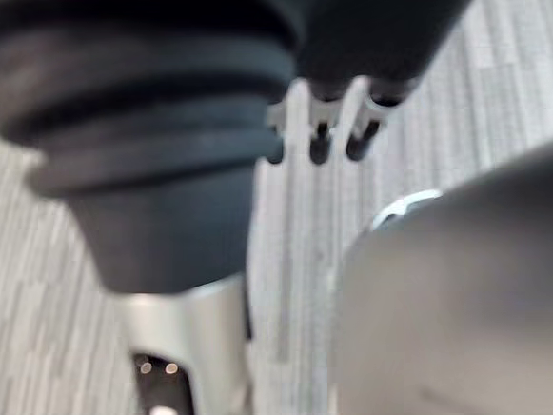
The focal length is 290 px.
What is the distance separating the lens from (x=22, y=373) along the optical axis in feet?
2.992

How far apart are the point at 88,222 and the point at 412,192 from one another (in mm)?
580

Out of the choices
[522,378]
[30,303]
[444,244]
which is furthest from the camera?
[30,303]

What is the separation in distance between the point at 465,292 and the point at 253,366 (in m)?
0.568

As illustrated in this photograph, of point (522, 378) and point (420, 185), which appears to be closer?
point (522, 378)

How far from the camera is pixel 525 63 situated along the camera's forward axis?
53.3cm

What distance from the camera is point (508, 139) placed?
506mm

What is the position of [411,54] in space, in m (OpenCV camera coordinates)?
(0.037, -0.042, 0.082)

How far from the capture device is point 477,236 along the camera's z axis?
112 millimetres

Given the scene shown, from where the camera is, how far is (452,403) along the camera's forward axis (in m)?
0.104

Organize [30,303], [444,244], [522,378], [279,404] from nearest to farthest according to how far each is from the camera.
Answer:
[522,378]
[444,244]
[279,404]
[30,303]

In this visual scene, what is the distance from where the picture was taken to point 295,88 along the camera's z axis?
0.759 m

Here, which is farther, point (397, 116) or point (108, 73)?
point (397, 116)

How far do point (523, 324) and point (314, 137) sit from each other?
0.126m

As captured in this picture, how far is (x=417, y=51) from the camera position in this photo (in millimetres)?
82

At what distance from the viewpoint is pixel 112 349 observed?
0.762 meters

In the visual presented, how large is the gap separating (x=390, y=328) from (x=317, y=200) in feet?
1.629

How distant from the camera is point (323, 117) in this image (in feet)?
0.481

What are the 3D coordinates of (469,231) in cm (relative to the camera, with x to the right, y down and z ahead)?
(7.7, 1.0, 11.5)

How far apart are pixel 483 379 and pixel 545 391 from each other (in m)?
0.018

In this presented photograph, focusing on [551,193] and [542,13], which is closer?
[551,193]

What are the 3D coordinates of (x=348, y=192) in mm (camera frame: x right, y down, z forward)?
(151, -31, 604)
